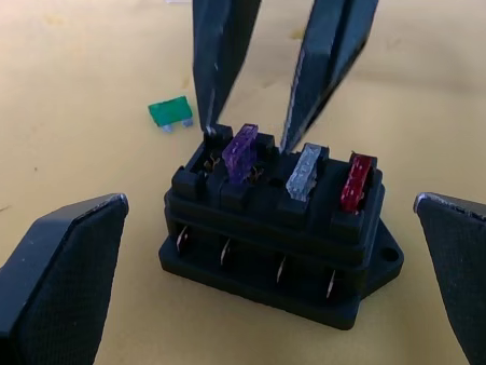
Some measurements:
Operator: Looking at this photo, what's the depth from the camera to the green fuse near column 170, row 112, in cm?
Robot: 20.0 cm
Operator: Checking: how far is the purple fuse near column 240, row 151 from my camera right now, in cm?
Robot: 12.8 cm
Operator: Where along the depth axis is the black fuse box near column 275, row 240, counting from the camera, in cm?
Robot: 12.2 cm
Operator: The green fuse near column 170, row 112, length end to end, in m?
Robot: 0.018 m
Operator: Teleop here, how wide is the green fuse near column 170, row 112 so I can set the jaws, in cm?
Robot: 1.3 cm
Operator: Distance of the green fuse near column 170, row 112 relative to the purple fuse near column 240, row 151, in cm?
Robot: 8.1 cm
